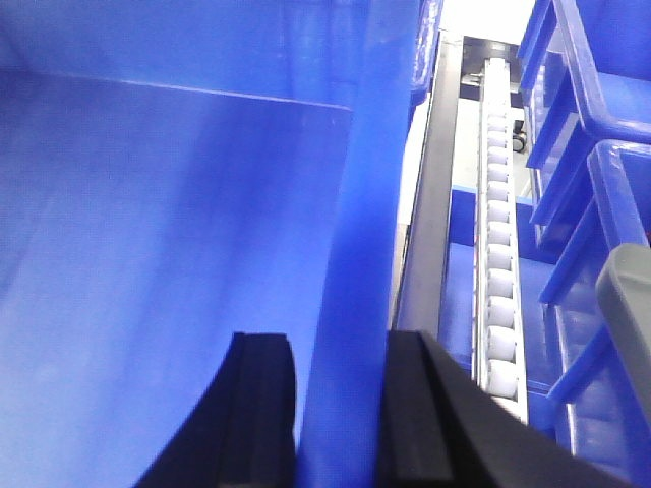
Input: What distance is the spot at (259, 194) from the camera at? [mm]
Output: Roughly 300 mm
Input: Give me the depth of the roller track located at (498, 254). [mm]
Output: Roughly 528 mm
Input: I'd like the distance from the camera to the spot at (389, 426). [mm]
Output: Roughly 85 mm
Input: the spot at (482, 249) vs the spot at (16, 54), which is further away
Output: The spot at (482, 249)
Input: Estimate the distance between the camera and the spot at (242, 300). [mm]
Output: Roughly 285 mm
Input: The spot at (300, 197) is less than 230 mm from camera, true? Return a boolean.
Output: False
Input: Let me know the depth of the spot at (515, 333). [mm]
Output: Roughly 459 mm
